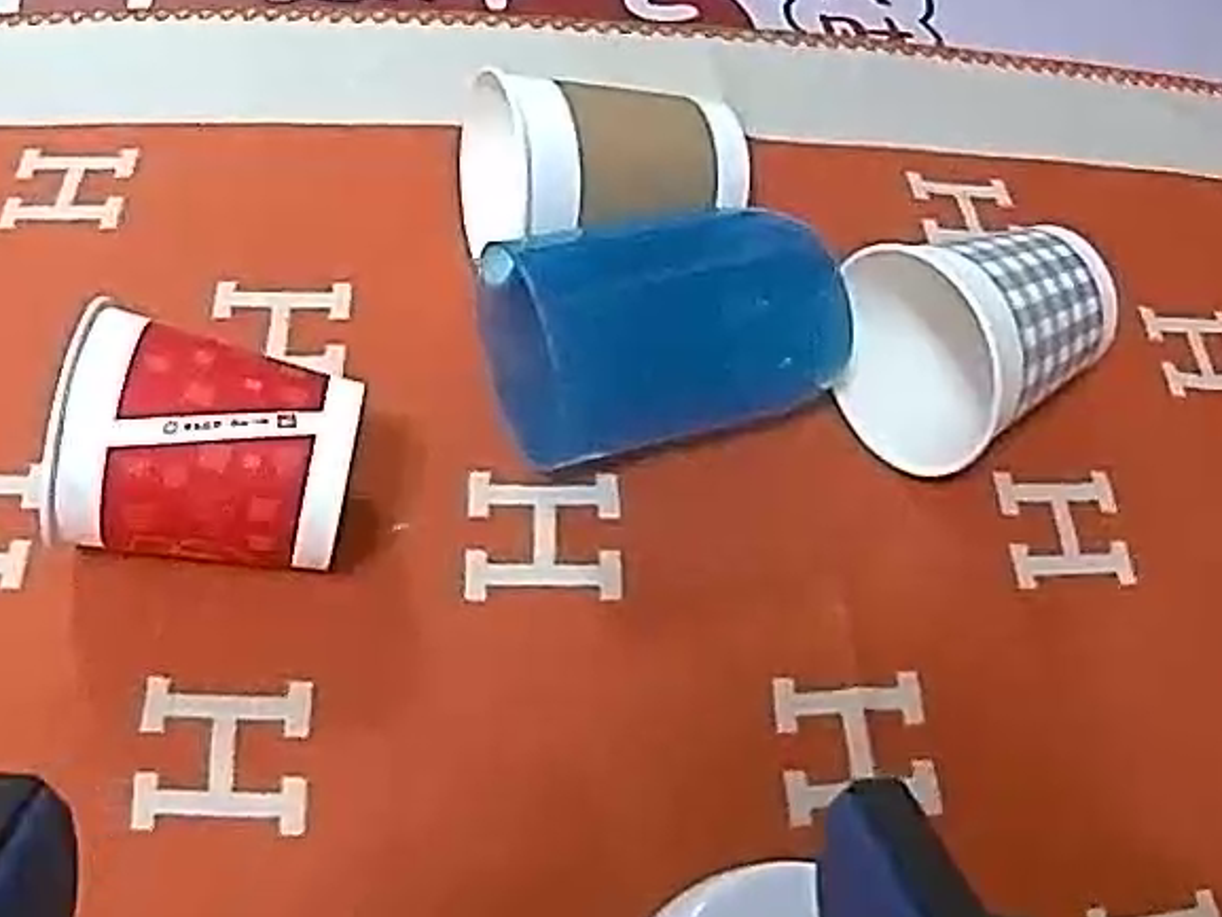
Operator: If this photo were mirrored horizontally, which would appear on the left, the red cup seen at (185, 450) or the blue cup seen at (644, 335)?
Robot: the blue cup
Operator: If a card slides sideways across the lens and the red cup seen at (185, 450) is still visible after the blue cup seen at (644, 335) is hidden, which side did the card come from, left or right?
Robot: right
